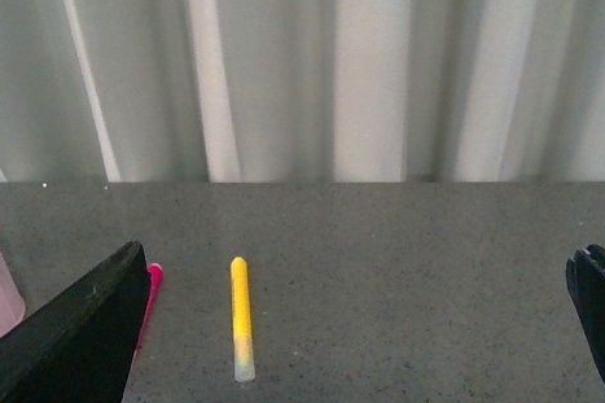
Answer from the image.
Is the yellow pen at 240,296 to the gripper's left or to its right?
From what I can see, left.
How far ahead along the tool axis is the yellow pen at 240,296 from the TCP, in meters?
About 0.261 m, forward only.
